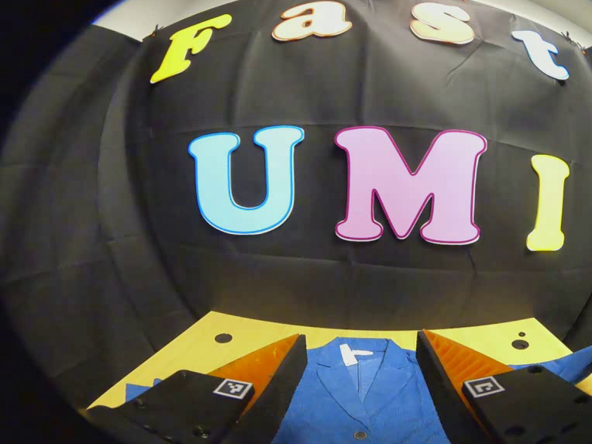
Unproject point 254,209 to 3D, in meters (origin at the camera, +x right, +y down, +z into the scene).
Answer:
(-0.111, -0.037, 0.653)

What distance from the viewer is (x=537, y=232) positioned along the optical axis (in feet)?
1.354

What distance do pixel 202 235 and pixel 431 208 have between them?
652 mm

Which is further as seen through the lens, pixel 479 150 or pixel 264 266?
pixel 264 266

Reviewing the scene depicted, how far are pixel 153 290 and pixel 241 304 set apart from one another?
0.410 m

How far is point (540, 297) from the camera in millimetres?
435

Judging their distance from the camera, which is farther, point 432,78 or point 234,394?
point 432,78

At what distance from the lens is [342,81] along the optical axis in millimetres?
524

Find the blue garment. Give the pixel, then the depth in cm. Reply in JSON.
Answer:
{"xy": [359, 410], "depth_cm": 34.9}

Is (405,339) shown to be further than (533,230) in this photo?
Yes

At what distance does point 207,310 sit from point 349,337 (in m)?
0.537

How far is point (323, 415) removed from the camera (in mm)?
350

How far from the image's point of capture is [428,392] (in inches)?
13.81

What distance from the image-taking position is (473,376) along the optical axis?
0.063 metres

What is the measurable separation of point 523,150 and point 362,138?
424 millimetres

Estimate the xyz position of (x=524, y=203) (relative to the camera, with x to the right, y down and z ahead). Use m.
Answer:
(0.556, -0.061, 0.417)

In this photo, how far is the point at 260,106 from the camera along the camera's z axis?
0.596 meters

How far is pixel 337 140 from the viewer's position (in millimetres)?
553
